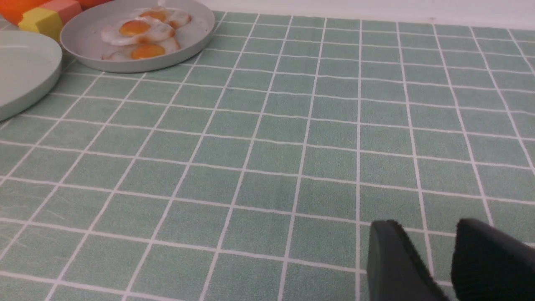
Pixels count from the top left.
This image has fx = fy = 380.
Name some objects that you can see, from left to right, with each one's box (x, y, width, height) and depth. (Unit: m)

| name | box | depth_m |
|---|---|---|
| white plate | [0, 31, 62, 90] | 0.443 |
| yellow pink sponge block | [18, 7, 45, 35] | 0.469 |
| white plate | [60, 0, 155, 73] | 0.478 |
| fried egg | [101, 17, 75, 29] | 0.471 |
| fried egg | [102, 37, 79, 24] | 0.459 |
| fried egg | [139, 6, 53, 23] | 0.513 |

